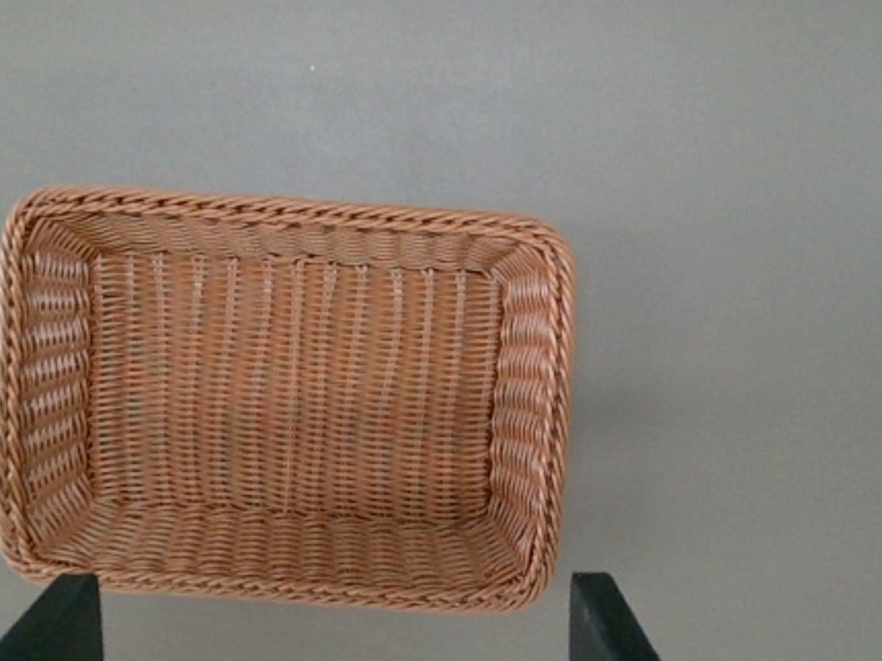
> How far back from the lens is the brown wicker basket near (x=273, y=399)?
21.1 inches.
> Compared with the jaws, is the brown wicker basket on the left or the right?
Left.
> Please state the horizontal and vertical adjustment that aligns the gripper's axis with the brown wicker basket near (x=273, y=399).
Left: 2.6 inches, down: 1.7 inches.
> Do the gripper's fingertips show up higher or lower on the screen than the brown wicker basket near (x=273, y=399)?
Lower.
